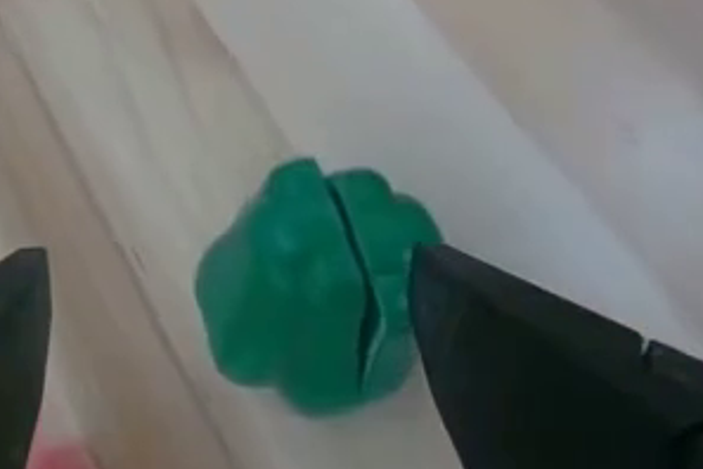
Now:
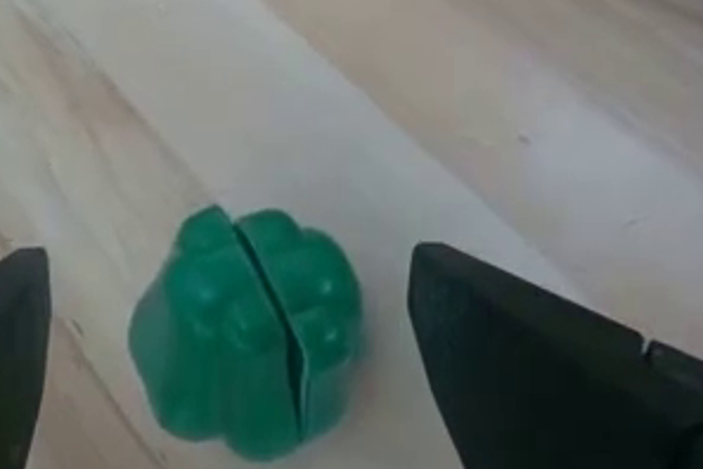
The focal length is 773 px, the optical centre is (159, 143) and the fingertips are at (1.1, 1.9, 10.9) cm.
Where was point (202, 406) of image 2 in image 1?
[263, 354]
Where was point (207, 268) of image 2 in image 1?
[292, 219]
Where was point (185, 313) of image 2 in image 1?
[264, 262]
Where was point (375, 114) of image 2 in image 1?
[478, 88]
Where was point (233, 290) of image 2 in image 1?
[316, 244]
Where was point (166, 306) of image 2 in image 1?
[245, 252]
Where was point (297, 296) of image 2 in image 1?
[380, 259]
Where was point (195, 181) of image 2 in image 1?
[275, 128]
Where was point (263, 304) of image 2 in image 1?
[347, 262]
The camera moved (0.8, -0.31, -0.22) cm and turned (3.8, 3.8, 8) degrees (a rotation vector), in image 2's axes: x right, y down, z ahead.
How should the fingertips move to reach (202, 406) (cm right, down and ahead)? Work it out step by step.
Same point in image 1: (263, 354)
Lens distortion: small
Without the rotation = (263, 354) rotated by (-3.8, -3.8, -8) degrees = (245, 395)
Disparity in x = 245 − 202 = 43 px
Pixels from centre = 245 − 159 = 86 px
Depth = (focal length × move right − pixels from centre × move ahead) / disparity = (773 × 0.8 − 86 × (-0.22)) / 43 = (618.4 − (-18.92)) / 43 = 637.32 / 43 = 14.8 cm
Right of the camera = (x − centre x) × depth / focal length = (202 − 159) × 14.8 / 773 = 0.8 cm
Down from the camera = (y − centre y) × depth / focal length = (406 − 143) × 14.8 / 773 = 5.0 cm
From the fingertips = (right, down, depth) − fingertips = (0.8, 5.0, 14.8) − (1.1, 1.9, 10.9) = (-0.3, 3.1, 3.9) cm
Between the fingers? no
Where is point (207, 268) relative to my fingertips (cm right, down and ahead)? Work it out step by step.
Same point in image 1: (292, 219)
Lens distortion: small
Without the rotation = (292, 219) rotated by (-3.8, -3.8, -8) degrees = (254, 254)
Disparity in x = 254 − 207 = 47 px
Pixels from centre = 254 − 159 = 95 px
Depth = (focal length × move right − pixels from centre × move ahead) / disparity = (773 × 0.8 − 95 × (-0.22)) / 47 = (618.4 − (-20.9)) / 47 = 639.3 / 47 = 13.6 cm
Right of the camera = (x − centre x) × depth / focal length = (207 − 159) × 13.6 / 773 = 0.8 cm
Down from the camera = (y − centre y) × depth / focal length = (268 − 143) × 13.6 / 773 = 2.2 cm
From the fingertips = (right, down, depth) − fingertips = (0.8, 2.2, 13.6) − (1.1, 1.9, 10.9) = (-0.3, 0.3, 2.7) cm
Between the fingers? no
